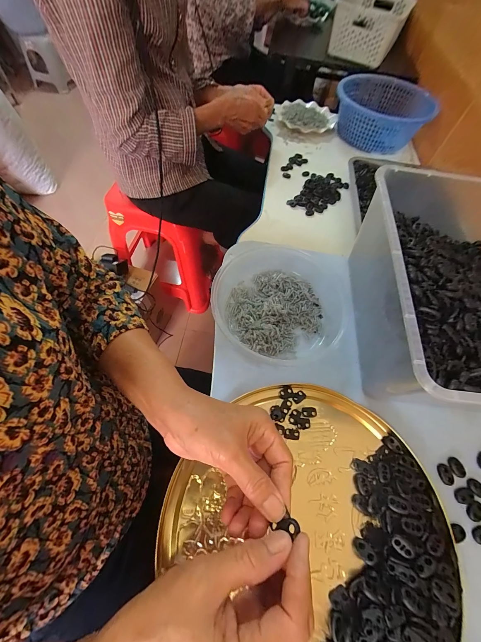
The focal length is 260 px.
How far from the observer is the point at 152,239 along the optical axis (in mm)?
1287

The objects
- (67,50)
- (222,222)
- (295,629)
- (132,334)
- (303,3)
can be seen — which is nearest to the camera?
(295,629)

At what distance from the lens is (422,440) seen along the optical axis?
0.328m

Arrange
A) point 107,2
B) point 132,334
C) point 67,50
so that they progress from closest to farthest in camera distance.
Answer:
point 132,334, point 107,2, point 67,50

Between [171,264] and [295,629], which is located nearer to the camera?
[295,629]

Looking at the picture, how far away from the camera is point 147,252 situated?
1.326 m

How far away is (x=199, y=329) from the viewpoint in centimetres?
115.5

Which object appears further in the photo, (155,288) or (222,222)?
(155,288)

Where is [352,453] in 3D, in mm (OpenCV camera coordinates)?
(135, 160, 314)

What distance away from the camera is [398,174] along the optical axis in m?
0.339

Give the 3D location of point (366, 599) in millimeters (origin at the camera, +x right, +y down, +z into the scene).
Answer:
(117, 259, 241)

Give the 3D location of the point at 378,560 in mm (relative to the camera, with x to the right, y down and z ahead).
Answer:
(137, 237, 257)

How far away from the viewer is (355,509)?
288 mm

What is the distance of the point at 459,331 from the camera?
0.254 meters

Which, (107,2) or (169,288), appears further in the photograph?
(169,288)

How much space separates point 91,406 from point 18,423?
7.7cm

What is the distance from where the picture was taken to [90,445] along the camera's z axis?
0.865ft

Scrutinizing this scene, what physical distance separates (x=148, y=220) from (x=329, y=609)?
0.927 meters

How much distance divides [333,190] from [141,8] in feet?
1.666

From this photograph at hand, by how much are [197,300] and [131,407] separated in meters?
0.780

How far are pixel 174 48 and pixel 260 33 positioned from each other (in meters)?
1.251

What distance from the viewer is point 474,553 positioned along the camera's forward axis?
0.277 m

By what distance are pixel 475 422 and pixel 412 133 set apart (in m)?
0.760
